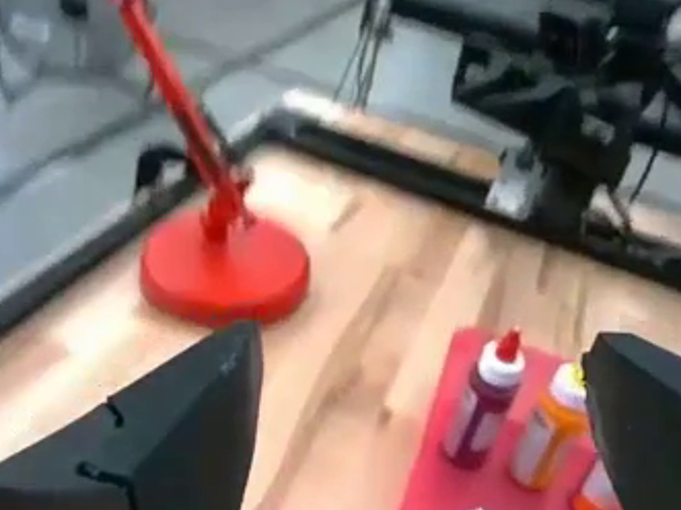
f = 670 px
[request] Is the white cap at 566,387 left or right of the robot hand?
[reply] Right, that's it.
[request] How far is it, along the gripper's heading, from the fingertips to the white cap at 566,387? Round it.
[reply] Estimated 12 inches.
